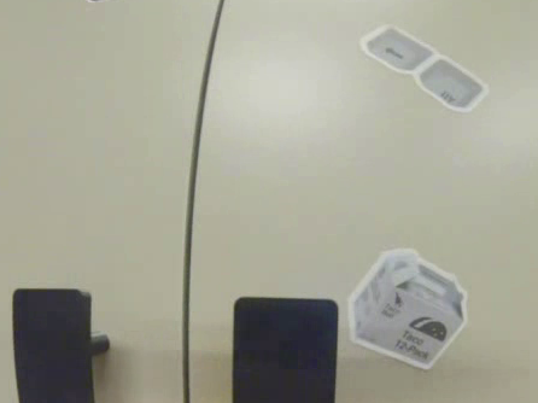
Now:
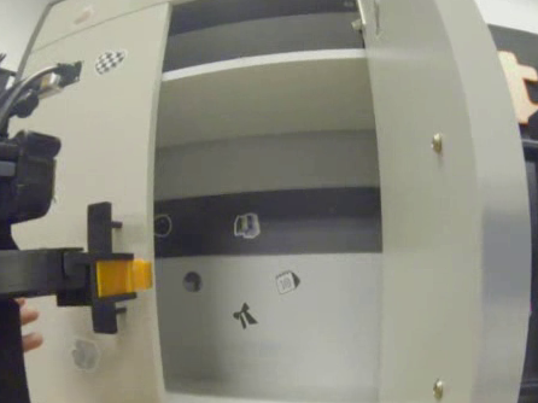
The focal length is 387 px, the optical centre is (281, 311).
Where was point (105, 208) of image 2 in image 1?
[71, 306]
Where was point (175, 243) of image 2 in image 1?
hidden
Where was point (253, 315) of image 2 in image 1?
out of view
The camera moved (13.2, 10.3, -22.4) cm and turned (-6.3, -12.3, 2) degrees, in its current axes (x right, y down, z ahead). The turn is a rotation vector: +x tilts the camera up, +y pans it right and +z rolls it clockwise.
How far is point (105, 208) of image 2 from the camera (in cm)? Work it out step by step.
Match in image 1: (71, 306)
Lens distortion: too large to triangulate
Depth ≈ 33.9 cm
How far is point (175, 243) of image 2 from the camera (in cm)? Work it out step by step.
Match in image 1: hidden, so can't triangulate
Depth ≈ 65.0 cm
